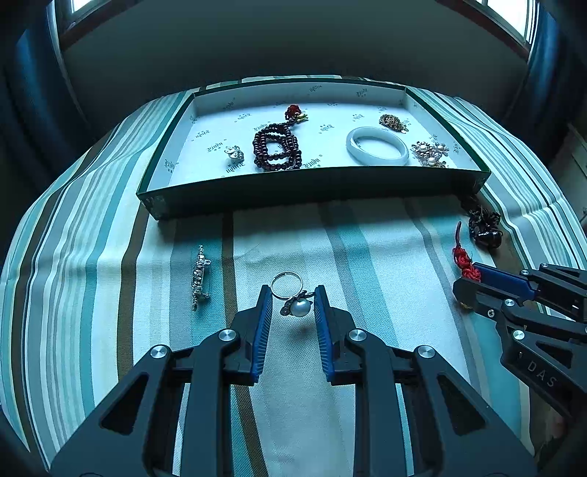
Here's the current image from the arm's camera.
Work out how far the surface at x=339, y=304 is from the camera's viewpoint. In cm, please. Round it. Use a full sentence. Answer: The surface at x=339, y=304 sits 13 cm from the camera.
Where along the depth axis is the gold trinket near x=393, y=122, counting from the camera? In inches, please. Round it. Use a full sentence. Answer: The gold trinket near x=393, y=122 lies at roughly 9 in from the camera.
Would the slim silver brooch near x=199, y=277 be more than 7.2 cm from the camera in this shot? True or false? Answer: True
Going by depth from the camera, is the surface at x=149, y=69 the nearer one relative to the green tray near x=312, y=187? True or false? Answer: False
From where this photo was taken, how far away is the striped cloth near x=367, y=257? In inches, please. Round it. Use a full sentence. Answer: The z-distance from the camera to the striped cloth near x=367, y=257 is 6 in.
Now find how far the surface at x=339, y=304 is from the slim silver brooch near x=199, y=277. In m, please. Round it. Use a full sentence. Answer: The real-world distance between the slim silver brooch near x=199, y=277 and the surface at x=339, y=304 is approximately 0.09 m.
